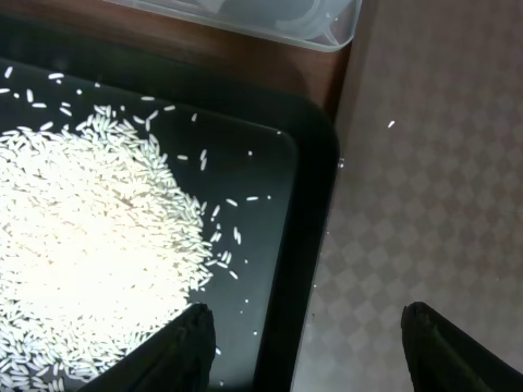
What left-right and up-down translation of the end effector aligns it with the black tray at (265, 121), leaving depth alone, in centimetres? A rough figure will do.

2 to the left and 2 up

Tell me whether the jaws would still fall short of the black tray once pushed 30 cm along their axis. (yes/no)

no

